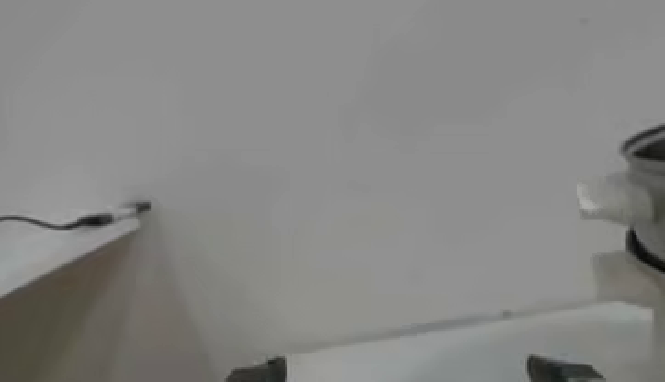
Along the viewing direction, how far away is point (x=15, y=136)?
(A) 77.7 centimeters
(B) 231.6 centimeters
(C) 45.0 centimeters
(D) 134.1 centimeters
(A) 77.7 centimeters
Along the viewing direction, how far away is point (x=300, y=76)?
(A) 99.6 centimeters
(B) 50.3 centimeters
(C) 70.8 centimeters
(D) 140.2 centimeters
(C) 70.8 centimeters
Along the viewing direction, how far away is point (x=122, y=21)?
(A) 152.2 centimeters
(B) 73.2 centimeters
(B) 73.2 centimeters
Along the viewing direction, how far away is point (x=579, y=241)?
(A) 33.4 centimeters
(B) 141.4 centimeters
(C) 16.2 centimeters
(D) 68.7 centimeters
(D) 68.7 centimeters
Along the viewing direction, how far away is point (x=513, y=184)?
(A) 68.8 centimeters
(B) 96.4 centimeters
(A) 68.8 centimeters
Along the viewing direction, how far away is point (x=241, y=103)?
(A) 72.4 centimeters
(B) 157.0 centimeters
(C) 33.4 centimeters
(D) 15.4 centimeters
(A) 72.4 centimeters
